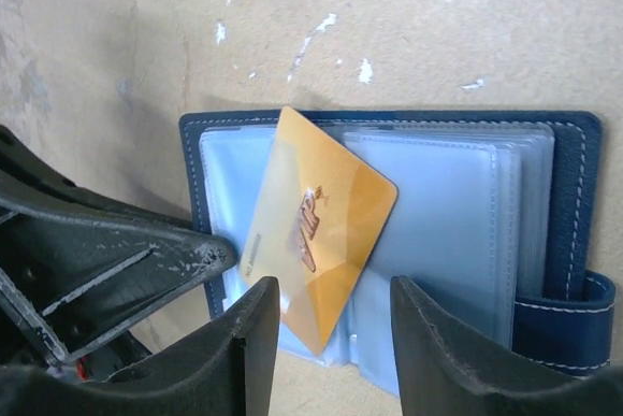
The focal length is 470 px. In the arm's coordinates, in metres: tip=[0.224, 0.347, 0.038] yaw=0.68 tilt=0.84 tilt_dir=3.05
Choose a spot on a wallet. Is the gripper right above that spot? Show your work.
Wallet: at (563, 320)
Spot straight below the gripper: (359, 271)
Gap right in the picture ≈ 0.065 m
Gap up in the picture ≈ 0.004 m
Picture right, in the arm's axes = (cos(yaw), sin(yaw)) = (cos(0.68), sin(0.68)) = (0.778, 0.629)
Picture up, in the arm's axes = (-sin(yaw), cos(yaw)) = (-0.629, 0.778)
Move = gap right × picture right + gap up × picture up = 0.065 × (0.778, 0.629) + 0.004 × (-0.629, 0.778) = (0.048, 0.044) m
New position = tip + move = (0.224, 0.347) + (0.048, 0.044) = (0.272, 0.391) m
Distance to move = √(0.048² + 0.044²) = 0.065 m
Lined up (within 0.02 m)? 0.065 ≥ 0.02, so no
